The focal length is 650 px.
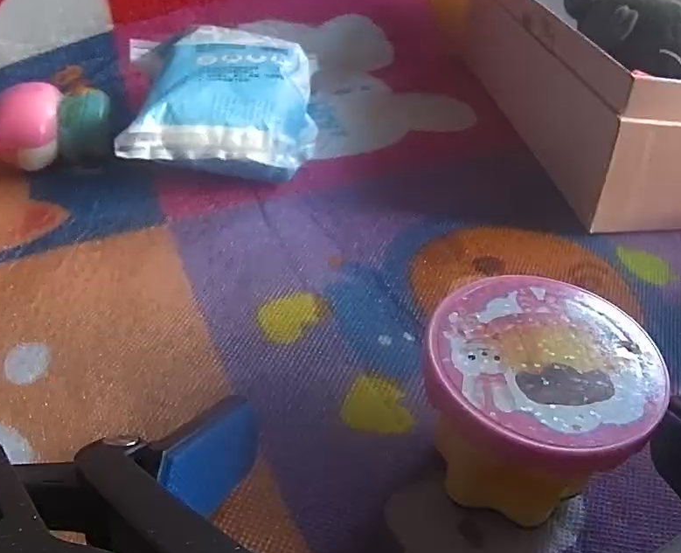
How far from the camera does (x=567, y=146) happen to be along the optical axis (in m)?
0.26

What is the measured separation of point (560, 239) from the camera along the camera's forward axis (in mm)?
243

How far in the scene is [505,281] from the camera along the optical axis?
0.15 m

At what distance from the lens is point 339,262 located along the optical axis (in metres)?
0.23

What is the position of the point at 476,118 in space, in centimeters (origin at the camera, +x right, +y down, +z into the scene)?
(7.0, -8.2, 32.8)

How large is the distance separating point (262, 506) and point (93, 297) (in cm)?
10.0

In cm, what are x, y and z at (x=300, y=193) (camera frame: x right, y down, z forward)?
(-1.7, -3.3, 26.5)

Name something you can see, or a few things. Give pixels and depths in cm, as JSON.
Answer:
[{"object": "pink-lidded toy", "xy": [545, 359], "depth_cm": 12.3}]

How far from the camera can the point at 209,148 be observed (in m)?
0.24

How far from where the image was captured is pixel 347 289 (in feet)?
0.71

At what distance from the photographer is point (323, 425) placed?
17.3 centimetres

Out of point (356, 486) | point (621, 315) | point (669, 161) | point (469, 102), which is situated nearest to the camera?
point (621, 315)

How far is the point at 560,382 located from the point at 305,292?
0.370 ft

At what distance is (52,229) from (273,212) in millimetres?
90

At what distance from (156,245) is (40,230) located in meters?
0.05

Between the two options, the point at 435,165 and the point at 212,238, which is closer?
the point at 212,238

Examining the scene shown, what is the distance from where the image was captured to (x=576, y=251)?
0.24m

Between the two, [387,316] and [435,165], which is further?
[435,165]
